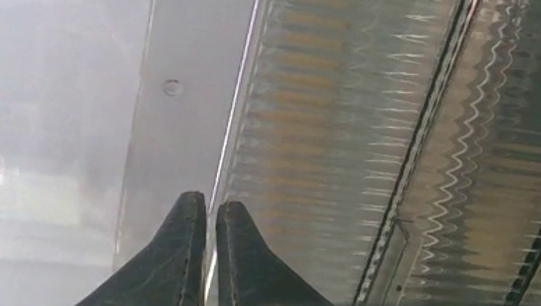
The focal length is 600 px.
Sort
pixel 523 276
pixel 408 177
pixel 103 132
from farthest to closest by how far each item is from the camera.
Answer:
1. pixel 103 132
2. pixel 523 276
3. pixel 408 177

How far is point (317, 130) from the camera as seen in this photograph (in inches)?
6.27

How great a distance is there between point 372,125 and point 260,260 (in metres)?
0.072

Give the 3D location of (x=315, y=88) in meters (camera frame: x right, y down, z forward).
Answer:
(0.011, -0.017, 0.155)

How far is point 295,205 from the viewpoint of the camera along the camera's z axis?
0.166 m

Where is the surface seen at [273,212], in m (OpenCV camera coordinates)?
(0.000, 0.016, 0.165)

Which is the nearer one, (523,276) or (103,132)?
(523,276)

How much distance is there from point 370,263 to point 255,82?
0.065 m

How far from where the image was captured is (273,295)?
87 millimetres

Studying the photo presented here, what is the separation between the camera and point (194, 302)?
8.4cm

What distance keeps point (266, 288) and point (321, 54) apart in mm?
78

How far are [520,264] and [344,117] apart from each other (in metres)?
0.079

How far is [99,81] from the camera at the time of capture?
0.300m

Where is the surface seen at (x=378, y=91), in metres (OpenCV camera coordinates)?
(0.028, -0.016, 0.158)

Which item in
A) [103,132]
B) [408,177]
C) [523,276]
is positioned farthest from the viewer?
[103,132]

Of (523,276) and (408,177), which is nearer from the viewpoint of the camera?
(408,177)

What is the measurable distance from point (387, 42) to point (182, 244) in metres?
0.078

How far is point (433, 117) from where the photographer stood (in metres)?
0.164

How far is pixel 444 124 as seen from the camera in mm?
166

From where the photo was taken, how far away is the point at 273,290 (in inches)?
3.48

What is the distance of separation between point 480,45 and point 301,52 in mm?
47

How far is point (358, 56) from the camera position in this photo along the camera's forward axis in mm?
154
